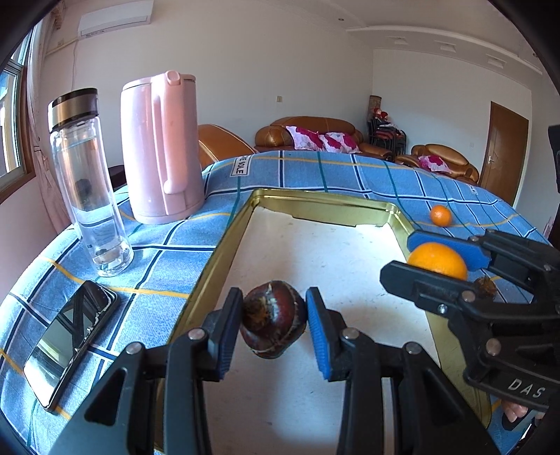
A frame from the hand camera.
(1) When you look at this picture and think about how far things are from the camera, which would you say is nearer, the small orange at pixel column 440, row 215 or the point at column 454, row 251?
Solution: The point at column 454, row 251
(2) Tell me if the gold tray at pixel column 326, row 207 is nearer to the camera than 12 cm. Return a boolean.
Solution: False
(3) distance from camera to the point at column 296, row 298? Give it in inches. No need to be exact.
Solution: Roughly 5 in
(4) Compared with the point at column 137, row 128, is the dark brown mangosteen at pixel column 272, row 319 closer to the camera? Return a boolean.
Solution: True
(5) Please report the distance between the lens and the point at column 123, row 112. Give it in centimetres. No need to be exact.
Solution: Roughly 21 cm
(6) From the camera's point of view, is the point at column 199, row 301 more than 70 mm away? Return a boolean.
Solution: True
